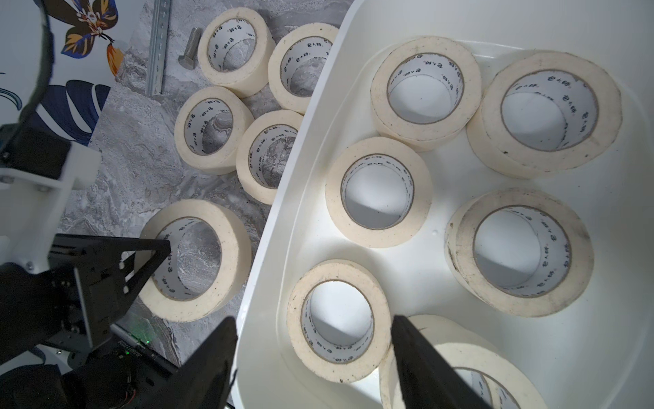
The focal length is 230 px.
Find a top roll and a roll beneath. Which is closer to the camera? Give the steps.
Top roll: pixel (239, 24), depth ~ 36.3 cm
Roll beneath: pixel (557, 75), depth ~ 24.0 cm
Compare the depths: 24.0 < 36.3
Closer to the camera: roll beneath
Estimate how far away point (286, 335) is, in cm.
28.6
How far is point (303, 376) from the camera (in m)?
0.28
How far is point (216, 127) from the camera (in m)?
0.36
